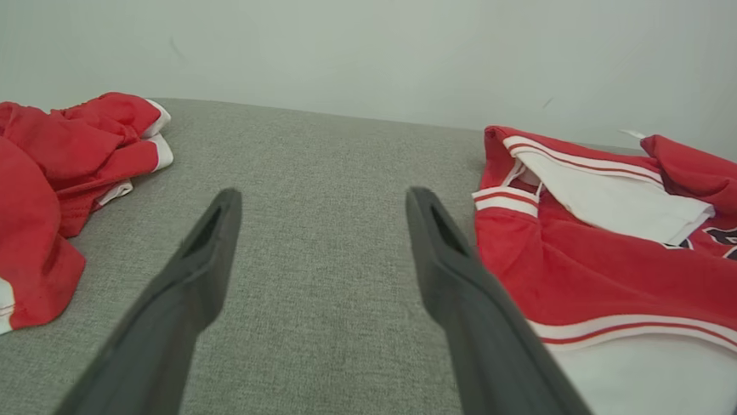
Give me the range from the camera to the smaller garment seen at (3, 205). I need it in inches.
7.6 in.

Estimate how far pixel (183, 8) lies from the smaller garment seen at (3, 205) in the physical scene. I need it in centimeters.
44.1 cm.

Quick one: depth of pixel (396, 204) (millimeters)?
302 mm.

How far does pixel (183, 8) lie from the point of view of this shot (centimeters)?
52.7 cm.

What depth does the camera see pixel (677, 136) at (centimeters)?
65.9 cm.

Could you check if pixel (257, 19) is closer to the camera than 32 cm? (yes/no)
No.

